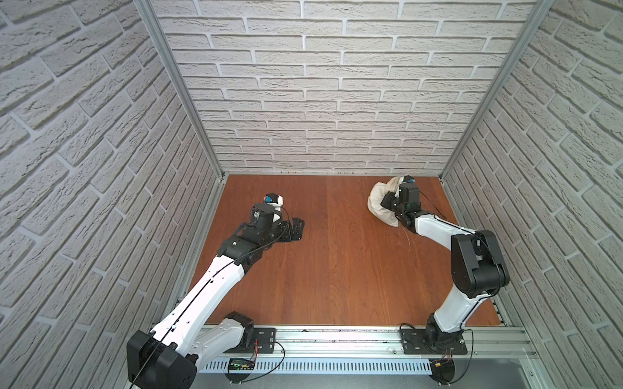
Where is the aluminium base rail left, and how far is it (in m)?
(195, 241), 1.037 m
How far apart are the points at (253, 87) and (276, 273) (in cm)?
72.4
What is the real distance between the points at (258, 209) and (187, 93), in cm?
66.6
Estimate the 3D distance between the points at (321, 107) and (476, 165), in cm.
71.1
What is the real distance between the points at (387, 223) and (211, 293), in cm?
75.8
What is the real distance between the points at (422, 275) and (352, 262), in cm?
27.1
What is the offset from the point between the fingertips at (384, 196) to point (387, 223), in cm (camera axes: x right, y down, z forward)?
2.3, 11.8, 3.2
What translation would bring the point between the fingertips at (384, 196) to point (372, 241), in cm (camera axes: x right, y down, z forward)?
-5.1, 19.2, 0.2
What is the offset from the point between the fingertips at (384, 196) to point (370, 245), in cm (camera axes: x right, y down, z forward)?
-6.1, 20.6, -1.0
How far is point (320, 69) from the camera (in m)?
0.863
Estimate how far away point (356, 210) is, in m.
1.087
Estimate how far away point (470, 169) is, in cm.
105.7
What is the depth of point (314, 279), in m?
0.885
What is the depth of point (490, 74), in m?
0.869
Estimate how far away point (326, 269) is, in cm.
91.4
